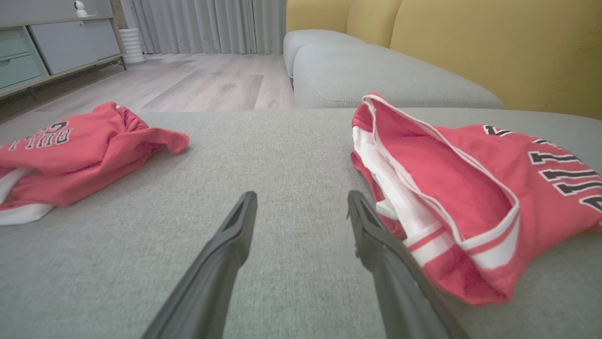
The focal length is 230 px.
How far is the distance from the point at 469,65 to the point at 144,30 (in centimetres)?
387.0

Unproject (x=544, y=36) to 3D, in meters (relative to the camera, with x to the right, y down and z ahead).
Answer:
(0.630, -0.373, 0.554)

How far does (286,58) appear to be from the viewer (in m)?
1.996

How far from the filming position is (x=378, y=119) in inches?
8.73

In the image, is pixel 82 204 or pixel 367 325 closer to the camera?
pixel 367 325

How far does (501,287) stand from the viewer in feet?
0.348

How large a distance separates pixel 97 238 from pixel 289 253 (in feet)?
0.480

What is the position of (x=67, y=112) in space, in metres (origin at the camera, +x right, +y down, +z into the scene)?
(-1.470, -0.425, 1.372)

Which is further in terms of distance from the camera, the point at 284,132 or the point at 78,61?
the point at 78,61

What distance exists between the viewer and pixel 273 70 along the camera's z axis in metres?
2.376

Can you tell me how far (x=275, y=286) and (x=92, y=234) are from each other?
0.149 metres

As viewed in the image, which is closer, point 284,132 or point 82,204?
point 82,204

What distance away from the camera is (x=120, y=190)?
0.687ft

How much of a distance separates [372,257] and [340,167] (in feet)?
0.522

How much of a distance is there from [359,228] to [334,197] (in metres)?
0.113

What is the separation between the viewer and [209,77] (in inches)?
82.15

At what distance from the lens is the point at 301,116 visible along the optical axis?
358 mm

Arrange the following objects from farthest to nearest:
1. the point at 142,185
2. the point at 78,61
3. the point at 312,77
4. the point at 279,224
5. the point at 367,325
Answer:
the point at 78,61 → the point at 312,77 → the point at 142,185 → the point at 279,224 → the point at 367,325

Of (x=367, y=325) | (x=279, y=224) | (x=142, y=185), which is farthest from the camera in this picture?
(x=142, y=185)

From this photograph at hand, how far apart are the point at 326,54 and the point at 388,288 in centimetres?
106.6

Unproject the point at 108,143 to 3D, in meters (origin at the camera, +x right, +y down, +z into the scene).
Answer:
(-0.189, -0.035, 0.218)

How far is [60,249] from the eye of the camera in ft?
0.526

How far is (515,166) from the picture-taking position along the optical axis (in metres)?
0.179
